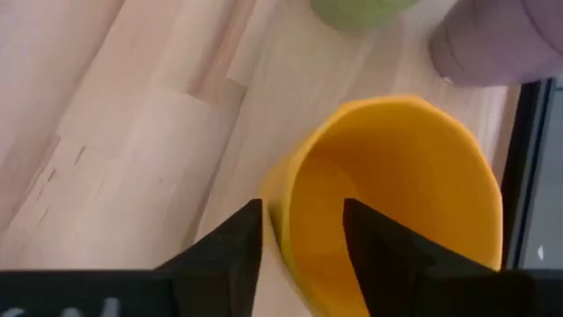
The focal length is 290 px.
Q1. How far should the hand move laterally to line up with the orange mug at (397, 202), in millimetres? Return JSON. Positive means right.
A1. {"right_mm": 53}

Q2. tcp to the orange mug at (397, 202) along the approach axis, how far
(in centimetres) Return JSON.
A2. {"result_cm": 3.9}

